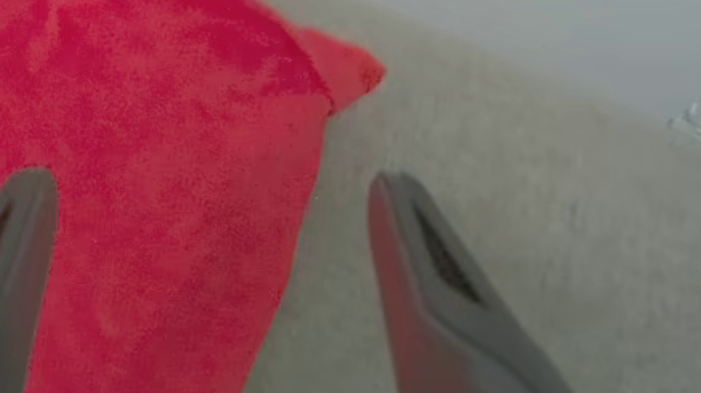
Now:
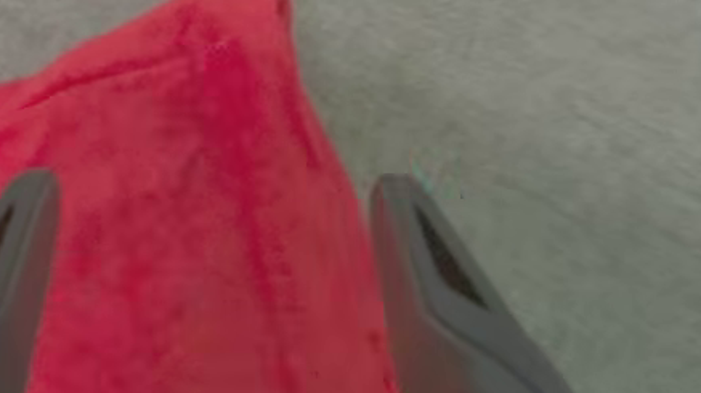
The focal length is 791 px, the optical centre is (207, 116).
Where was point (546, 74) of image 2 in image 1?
[347, 306]
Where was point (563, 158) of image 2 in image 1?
[366, 386]
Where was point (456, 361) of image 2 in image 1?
on the gripper
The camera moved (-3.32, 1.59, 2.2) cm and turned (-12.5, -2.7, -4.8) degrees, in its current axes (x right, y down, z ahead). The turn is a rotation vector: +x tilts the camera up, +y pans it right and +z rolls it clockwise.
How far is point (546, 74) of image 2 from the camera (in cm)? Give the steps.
Match in image 1: (347, 306)
Lens distortion: small
With the camera's turn undone = (347, 306) rotated by (12.5, 2.7, 4.8) degrees = (372, 143)
Disparity in x = 372 - 546 = -174 px
Pixels from centre = 372 - 207 = 165 px
Depth = (focal length * move right - pixels from centre * move ahead) / disparity = (791 * (-3.32) - 165 * 2.2) / (-174) = (-2626.12 - 363) / (-174) = -2989.12 / (-174) = 17.2 cm
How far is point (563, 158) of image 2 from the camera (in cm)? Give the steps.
Match in image 1: (366, 386)
Lens distortion: small
With the camera's turn undone = (366, 386) rotated by (12.5, 2.7, 4.8) degrees = (381, 219)
Disparity in x = 381 - 563 = -182 px
Pixels from centre = 381 - 207 = 174 px
Depth = (focal length * move right - pixels from centre * move ahead) / disparity = (791 * (-3.32) - 174 * 2.2) / (-182) = (-2626.12 - 382.8) / (-182) = -3008.92 / (-182) = 16.5 cm
